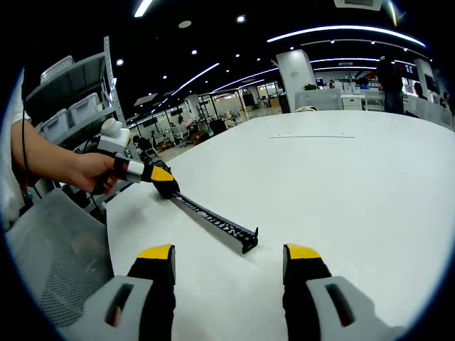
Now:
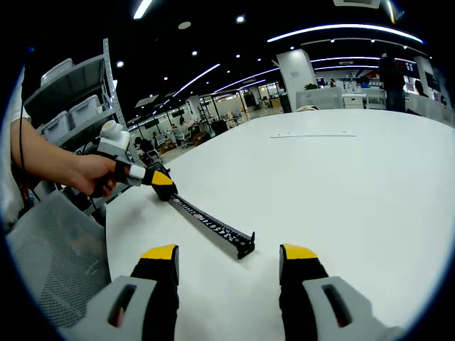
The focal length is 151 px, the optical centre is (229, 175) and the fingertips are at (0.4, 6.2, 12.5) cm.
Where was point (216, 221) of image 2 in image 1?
[220, 218]
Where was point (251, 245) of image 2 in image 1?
[254, 240]
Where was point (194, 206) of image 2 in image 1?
[197, 203]
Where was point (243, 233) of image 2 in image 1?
[246, 229]
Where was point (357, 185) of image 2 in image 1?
[355, 185]
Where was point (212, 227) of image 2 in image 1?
[217, 224]
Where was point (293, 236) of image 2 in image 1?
[297, 234]
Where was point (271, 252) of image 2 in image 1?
[273, 247]
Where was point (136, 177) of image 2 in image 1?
[135, 174]
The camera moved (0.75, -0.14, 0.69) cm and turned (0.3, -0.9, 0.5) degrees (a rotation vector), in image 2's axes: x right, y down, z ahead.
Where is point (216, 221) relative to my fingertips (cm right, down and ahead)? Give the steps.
In image 1: (220, 218)
Lens distortion: small
Without the rotation = (220, 218) rotated by (-0.3, 0.9, -0.5) degrees = (223, 219)
Disparity in x = 223 - 216 = 7 px, too small to triangulate
Depth by eye ≈ 19.3 cm
Right of the camera ≈ -1.8 cm
Down from the camera ≈ 6.0 cm
From the fingertips = (right, down, depth) - fingertips = (-1.8, 6.0, 19.3) - (0.4, 6.2, 12.5) = (-2.2, -0.2, 6.8) cm
Between the fingers? no
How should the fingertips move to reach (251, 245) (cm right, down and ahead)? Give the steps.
In image 1: (254, 240)
Lens distortion: small
Without the rotation = (254, 240) rotated by (-0.3, 0.9, -0.5) degrees = (257, 241)
Disparity in x = 257 - 251 = 6 px, too small to triangulate
Depth by eye ≈ 14.3 cm
Right of the camera ≈ 2.2 cm
Down from the camera ≈ 7.2 cm
From the fingertips = (right, down, depth) - fingertips = (2.2, 7.2, 14.3) - (0.4, 6.2, 12.5) = (1.8, 1.0, 1.8) cm
Between the fingers? no
